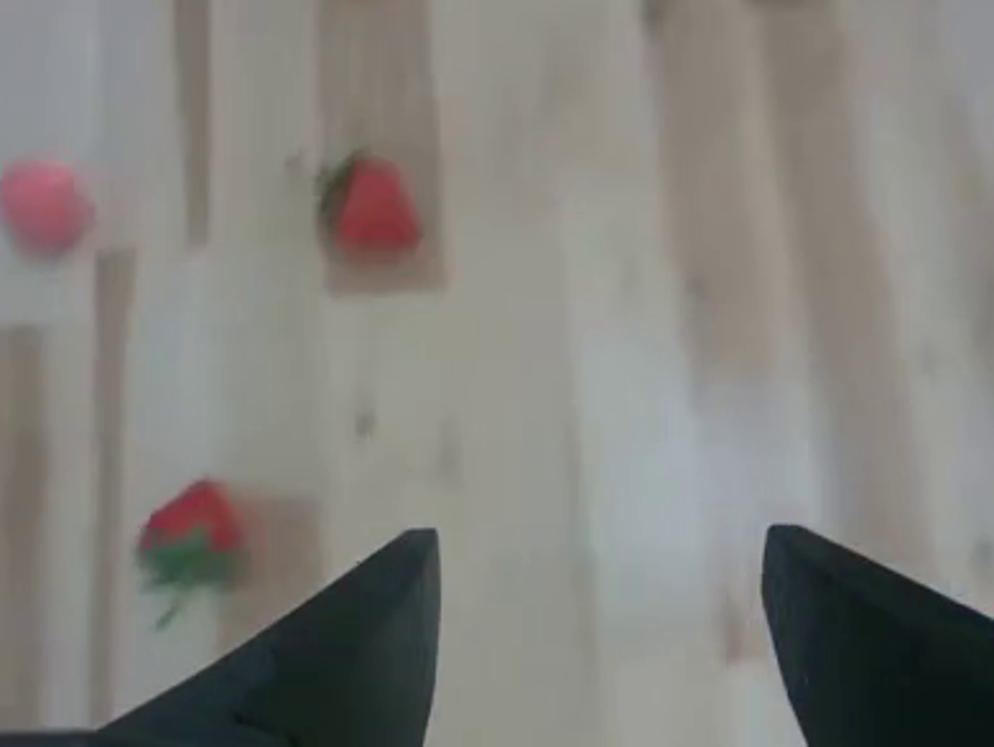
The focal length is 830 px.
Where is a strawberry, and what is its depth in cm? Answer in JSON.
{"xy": [365, 207], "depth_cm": 29.7}
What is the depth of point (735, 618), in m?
0.30
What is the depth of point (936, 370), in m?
0.32
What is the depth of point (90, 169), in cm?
32.4
